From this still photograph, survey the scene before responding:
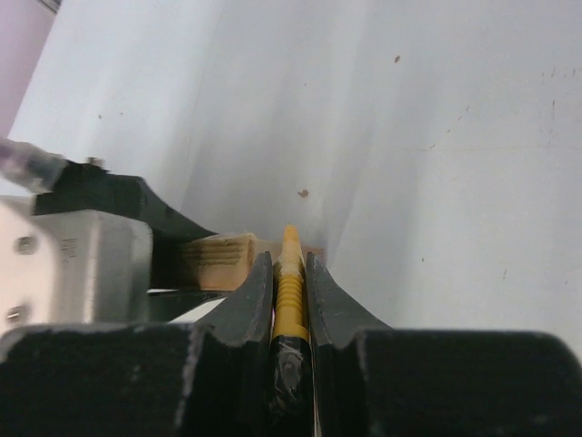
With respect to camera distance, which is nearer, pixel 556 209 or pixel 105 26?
pixel 556 209

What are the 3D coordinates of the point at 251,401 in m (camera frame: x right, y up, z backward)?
(-0.008, -0.032, -0.063)

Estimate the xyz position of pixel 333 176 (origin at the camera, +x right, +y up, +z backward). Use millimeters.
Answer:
(38, 45, -359)

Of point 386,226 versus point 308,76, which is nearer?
point 386,226

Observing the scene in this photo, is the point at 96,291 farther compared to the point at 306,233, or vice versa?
the point at 306,233

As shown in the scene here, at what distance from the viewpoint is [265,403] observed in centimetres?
8.1

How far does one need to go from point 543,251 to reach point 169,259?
0.28 metres

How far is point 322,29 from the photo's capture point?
0.41 meters

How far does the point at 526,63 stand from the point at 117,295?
0.36 meters

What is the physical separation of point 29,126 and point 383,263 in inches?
26.28

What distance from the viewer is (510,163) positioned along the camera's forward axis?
29.4 cm

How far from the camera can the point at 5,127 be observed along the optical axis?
2.216 feet

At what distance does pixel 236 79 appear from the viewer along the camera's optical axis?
44.7cm

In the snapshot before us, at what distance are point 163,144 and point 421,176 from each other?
33.4cm

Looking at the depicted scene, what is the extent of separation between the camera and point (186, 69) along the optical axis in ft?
1.61

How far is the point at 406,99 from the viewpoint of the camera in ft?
1.14

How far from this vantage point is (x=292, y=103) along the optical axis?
1.321 feet

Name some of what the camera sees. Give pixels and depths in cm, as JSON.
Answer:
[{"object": "yellow utility knife", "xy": [289, 287], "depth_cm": 11.6}]
